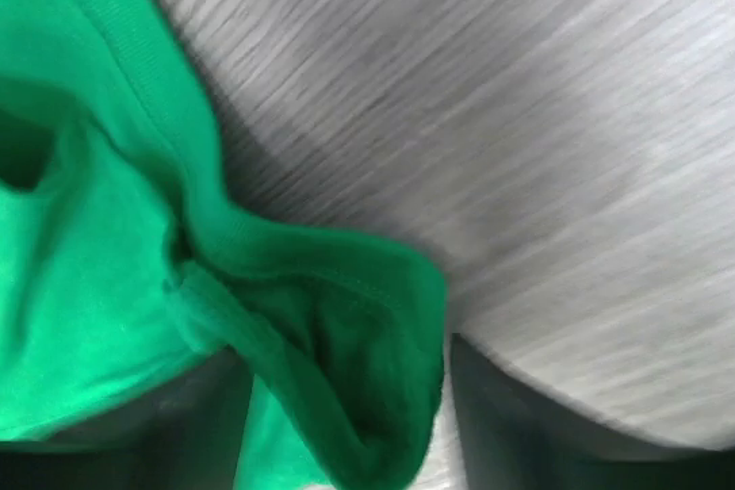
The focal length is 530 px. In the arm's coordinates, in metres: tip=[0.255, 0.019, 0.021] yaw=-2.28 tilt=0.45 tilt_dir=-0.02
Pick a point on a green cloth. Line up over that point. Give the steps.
Green cloth: pixel (94, 261)
Spot straight below the gripper: (349, 342)
Offset right in the picture ≈ -0.079 m
Offset up in the picture ≈ 0.015 m
Picture right, in the arm's axes = (cos(yaw), sin(yaw)) = (cos(-2.28), sin(-2.28)) = (-0.651, -0.759)
Picture up, in the arm's axes = (-sin(yaw), cos(yaw)) = (0.759, -0.651)
Move = offset right · picture right + offset up · picture up = -0.079 · (-0.651, -0.759) + 0.015 · (0.759, -0.651) = (0.063, 0.050) m
Target = tip + move = (0.255, 0.019) + (0.063, 0.050) = (0.318, 0.069) m
Length of the move = √(0.063² + 0.050²) = 0.080 m
Already lined up (within 0.02 m)? 0.080 ≥ 0.02, so no
